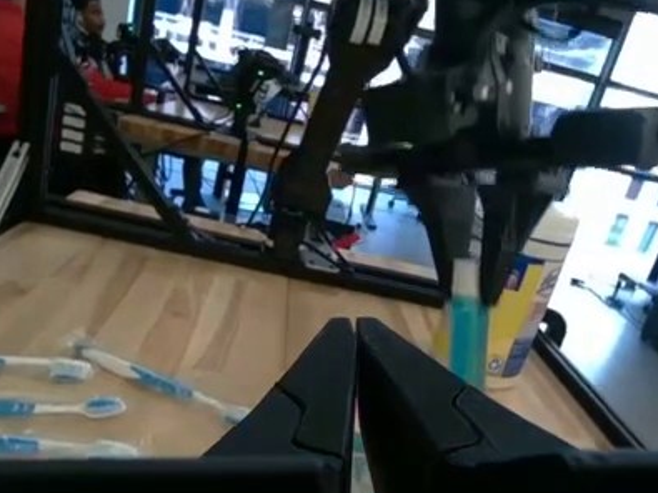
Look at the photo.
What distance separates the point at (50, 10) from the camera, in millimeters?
Around 646 millimeters

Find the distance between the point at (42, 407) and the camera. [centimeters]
Around 39.3 centimeters

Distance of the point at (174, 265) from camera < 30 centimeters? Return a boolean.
False

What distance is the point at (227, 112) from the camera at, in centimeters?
Around 195.6 centimeters

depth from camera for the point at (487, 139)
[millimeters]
Around 308 millimeters

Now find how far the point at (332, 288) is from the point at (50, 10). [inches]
Around 19.8 inches

